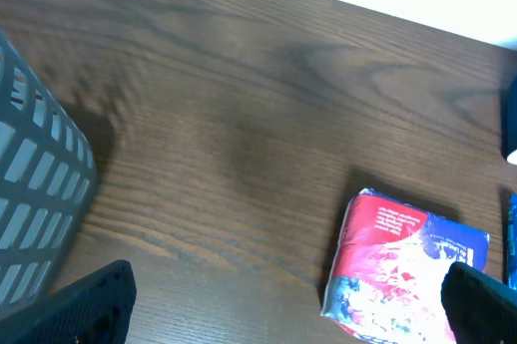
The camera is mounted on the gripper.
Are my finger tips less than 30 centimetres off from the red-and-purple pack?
yes
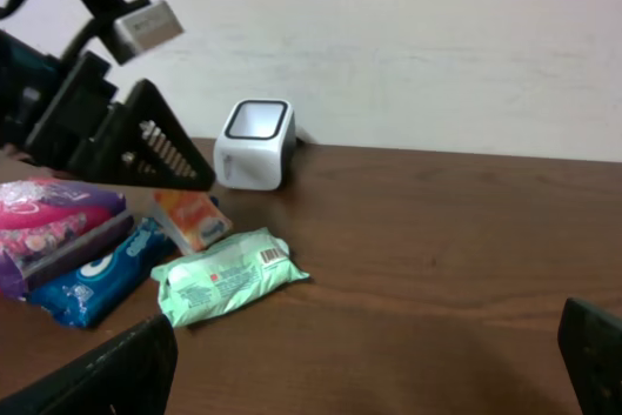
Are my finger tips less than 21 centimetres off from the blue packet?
no
